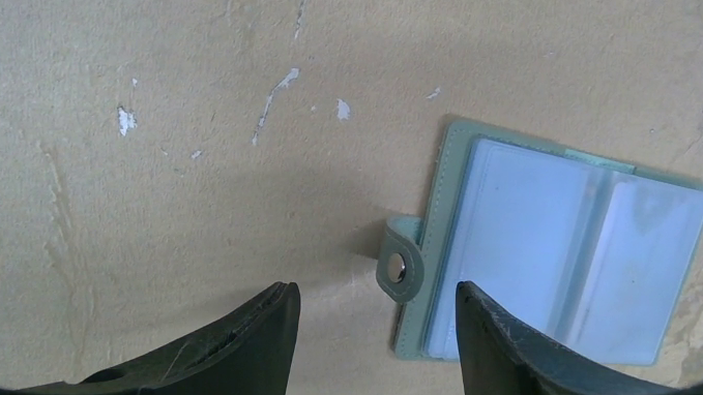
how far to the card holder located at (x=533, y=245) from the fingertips About 0.083 m from the card holder located at (x=533, y=245).
